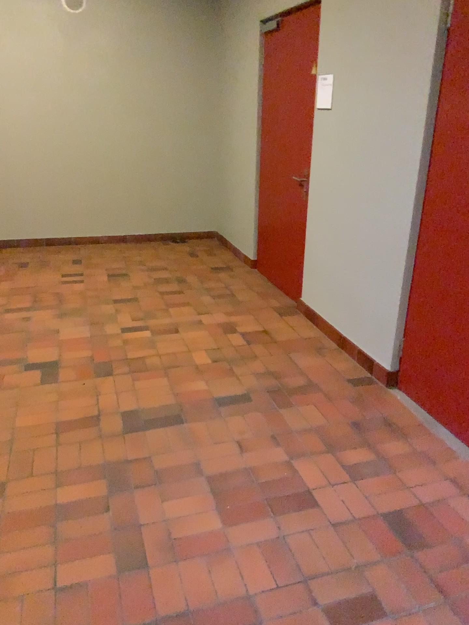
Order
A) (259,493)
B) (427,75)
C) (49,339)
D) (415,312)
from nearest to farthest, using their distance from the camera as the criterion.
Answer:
(259,493) → (427,75) → (415,312) → (49,339)

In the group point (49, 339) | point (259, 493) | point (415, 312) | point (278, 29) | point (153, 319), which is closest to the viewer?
point (259, 493)

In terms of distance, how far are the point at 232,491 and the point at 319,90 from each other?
2.63 metres

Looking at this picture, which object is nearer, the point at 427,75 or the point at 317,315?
the point at 427,75

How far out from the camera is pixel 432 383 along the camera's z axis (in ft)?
8.84

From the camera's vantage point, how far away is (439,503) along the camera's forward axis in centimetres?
212

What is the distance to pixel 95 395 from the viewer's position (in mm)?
2861

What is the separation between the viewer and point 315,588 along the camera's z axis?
1733 mm

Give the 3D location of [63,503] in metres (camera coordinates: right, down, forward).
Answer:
(-0.68, 0.79, 2.07)

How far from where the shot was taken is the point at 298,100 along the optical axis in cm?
399

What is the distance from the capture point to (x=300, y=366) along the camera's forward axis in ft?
10.7

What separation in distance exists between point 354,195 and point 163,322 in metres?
1.63

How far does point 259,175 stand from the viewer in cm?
478

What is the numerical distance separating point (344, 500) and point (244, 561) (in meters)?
0.53

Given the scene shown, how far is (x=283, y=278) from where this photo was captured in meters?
4.51

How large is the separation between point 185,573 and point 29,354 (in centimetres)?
203

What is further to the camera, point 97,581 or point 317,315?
point 317,315

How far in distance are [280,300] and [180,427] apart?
2.00 metres

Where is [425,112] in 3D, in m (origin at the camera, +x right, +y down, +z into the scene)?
(0.92, -0.93, 2.50)

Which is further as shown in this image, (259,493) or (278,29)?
(278,29)

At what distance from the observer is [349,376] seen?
10.3 feet

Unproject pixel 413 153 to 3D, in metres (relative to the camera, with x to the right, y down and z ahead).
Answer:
(0.90, -0.77, 2.61)

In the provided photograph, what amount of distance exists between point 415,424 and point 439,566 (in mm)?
902
